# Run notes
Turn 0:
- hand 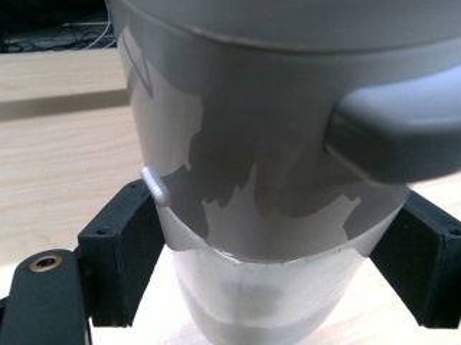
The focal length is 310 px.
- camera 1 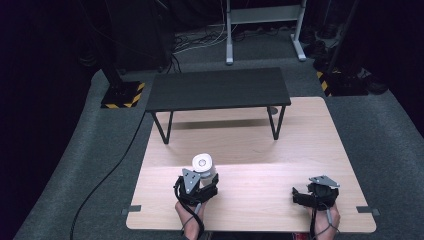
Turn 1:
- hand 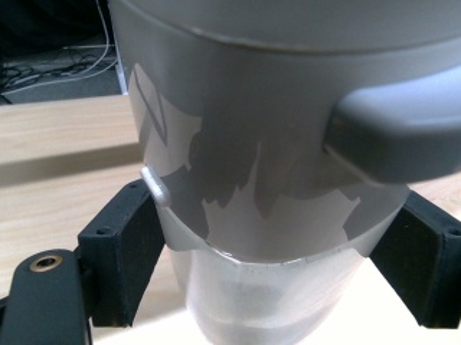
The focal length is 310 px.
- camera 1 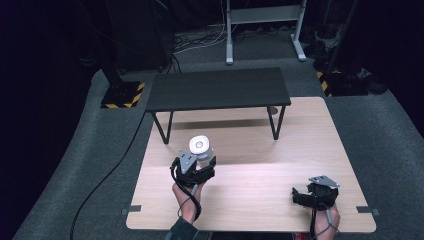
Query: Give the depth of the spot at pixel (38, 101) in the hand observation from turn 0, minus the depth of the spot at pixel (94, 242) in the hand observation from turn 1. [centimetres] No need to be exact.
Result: 26 cm.
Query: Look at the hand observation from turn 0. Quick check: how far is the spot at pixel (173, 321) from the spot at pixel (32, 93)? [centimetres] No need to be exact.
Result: 30 cm.
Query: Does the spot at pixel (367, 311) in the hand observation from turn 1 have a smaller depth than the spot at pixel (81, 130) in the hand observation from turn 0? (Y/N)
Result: Y.
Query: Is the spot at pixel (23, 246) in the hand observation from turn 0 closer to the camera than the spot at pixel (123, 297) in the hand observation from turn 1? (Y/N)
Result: N.
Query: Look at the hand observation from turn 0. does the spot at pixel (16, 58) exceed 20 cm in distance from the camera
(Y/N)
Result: Y.
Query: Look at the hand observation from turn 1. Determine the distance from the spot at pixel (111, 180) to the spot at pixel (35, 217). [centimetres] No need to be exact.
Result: 7 cm.
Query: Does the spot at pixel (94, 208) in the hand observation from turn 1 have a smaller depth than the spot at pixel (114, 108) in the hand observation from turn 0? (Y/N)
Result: Y.
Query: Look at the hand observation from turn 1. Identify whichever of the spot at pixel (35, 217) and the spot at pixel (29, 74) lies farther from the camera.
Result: The spot at pixel (29, 74).
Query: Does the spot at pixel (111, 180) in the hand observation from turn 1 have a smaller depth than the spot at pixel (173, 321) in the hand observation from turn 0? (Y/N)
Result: N.
